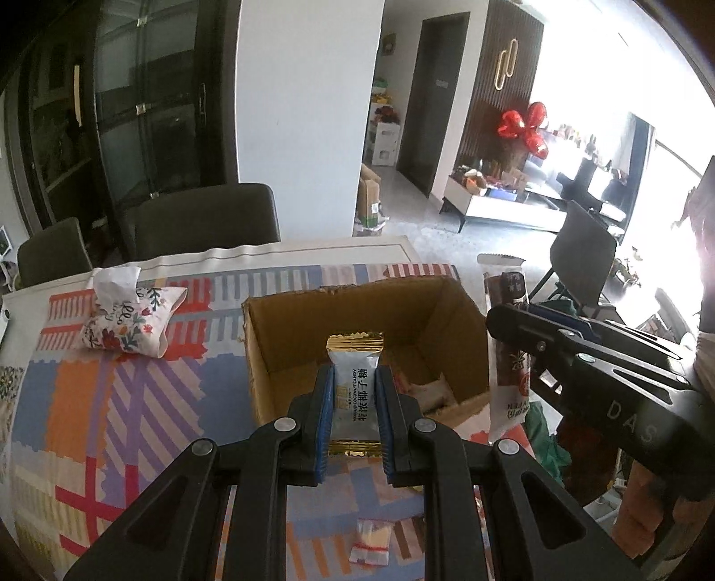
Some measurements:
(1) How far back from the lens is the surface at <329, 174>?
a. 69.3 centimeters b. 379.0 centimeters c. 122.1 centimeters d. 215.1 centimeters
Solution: c
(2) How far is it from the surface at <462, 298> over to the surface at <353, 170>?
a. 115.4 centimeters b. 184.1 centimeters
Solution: a
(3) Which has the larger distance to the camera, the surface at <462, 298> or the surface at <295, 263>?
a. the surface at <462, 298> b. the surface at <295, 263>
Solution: b
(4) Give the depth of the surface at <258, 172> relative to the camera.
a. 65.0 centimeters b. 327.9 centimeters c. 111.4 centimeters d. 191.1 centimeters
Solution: c
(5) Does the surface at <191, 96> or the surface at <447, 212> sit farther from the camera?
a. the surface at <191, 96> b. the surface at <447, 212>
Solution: b
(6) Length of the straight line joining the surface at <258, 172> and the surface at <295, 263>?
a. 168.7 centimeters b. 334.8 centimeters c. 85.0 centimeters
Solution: c
